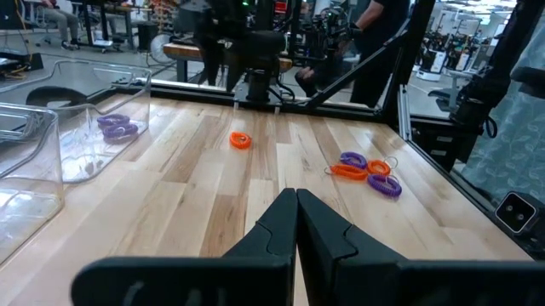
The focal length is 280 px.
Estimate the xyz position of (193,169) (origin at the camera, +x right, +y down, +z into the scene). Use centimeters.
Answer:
(-12.4, 2.1, 42.3)

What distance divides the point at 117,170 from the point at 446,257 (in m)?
0.446

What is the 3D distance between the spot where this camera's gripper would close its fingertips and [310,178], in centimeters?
33.9

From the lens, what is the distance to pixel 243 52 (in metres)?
0.418

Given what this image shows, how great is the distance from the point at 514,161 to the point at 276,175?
1846 mm

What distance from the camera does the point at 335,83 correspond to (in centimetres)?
73.5

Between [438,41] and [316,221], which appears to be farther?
[438,41]

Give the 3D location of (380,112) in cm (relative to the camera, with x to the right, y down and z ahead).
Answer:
(29.0, -11.9, 75.8)

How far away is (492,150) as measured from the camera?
1.768 metres

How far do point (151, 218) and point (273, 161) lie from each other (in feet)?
0.741

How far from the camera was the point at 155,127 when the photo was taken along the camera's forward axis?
547 mm

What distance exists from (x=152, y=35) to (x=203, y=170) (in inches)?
157.50

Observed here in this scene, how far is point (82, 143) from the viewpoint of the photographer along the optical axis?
1.201 feet

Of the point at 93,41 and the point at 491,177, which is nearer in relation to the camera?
the point at 491,177

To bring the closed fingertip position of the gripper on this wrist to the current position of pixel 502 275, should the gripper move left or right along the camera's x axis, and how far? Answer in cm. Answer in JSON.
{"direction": "right", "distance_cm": 2.0}

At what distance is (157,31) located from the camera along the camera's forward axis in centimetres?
370.0

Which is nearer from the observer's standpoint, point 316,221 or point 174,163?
point 316,221

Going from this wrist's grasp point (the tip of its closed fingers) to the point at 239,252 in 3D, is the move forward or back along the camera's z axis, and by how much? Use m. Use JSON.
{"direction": "back", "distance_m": 0.050}

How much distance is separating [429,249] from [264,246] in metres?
0.337

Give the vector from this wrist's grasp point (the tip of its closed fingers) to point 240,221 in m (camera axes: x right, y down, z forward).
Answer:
(-0.051, 0.060, 0.221)

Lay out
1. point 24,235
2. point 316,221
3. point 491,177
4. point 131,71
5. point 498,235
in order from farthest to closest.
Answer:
point 491,177 → point 131,71 → point 498,235 → point 24,235 → point 316,221

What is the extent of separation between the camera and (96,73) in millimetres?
630

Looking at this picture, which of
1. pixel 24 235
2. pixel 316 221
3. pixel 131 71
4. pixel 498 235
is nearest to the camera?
pixel 316 221

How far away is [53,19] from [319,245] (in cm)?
518.1

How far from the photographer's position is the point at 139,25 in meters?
3.718

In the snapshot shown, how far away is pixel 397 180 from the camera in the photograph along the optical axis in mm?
474

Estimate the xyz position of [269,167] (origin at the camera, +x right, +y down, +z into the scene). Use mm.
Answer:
(-9, 20, 458)
